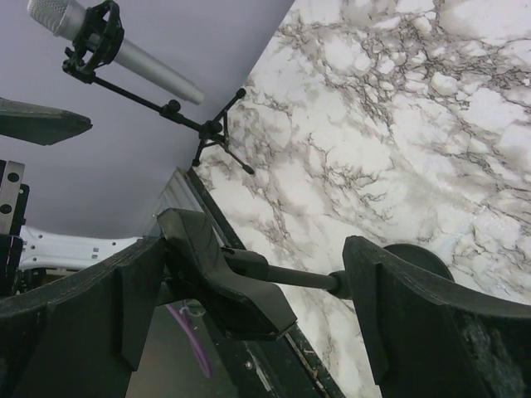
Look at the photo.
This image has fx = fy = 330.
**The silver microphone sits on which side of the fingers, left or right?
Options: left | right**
left

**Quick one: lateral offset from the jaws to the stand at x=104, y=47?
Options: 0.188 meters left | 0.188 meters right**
0.188 meters left

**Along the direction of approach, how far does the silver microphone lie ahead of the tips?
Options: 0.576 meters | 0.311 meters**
0.311 meters

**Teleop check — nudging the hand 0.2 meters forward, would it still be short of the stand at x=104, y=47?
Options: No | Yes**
Yes

